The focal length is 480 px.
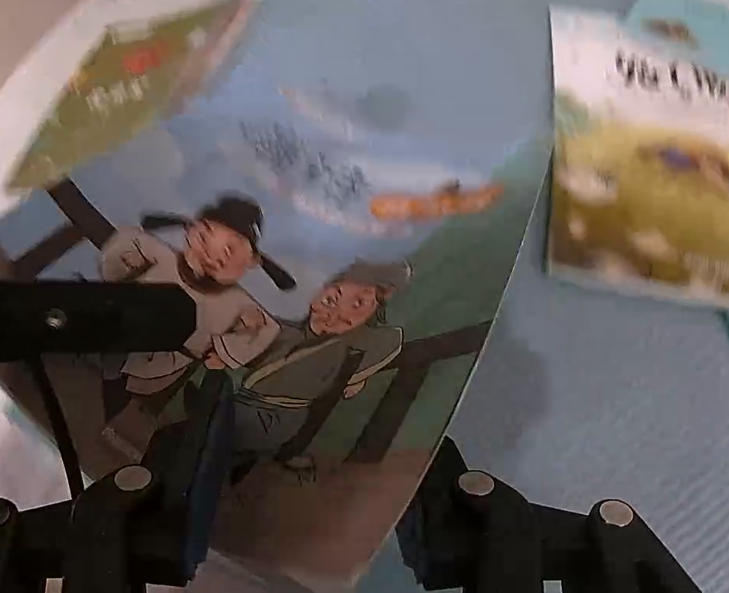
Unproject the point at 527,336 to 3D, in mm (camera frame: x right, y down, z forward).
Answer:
(65, 16, 185)

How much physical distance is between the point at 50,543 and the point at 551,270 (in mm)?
196

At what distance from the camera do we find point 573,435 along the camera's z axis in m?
0.163

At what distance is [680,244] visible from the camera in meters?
0.188

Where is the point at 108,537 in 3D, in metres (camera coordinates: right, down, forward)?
(-0.038, 0.038, 0.060)

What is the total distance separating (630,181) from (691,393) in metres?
0.105

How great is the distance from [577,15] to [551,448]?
29.4 cm

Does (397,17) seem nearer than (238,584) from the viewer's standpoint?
No

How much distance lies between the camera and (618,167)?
0.696 ft

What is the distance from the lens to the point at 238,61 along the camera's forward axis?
0.311m

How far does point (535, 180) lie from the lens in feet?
0.712

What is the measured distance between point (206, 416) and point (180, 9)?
46.9cm

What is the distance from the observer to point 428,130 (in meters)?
0.245

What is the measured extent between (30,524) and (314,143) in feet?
0.747

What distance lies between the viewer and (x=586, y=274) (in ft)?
0.631

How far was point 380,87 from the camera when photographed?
0.884 feet

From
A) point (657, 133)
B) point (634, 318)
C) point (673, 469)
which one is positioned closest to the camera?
point (673, 469)

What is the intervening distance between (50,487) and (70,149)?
0.809ft

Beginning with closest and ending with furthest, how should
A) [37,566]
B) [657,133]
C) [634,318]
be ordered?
[37,566]
[634,318]
[657,133]

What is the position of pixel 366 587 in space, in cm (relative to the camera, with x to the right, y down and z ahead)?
(0.4, 10.4, 15.0)

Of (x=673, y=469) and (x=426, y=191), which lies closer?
(x=673, y=469)

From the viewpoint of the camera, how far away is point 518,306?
0.191 m

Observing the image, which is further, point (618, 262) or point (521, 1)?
point (521, 1)
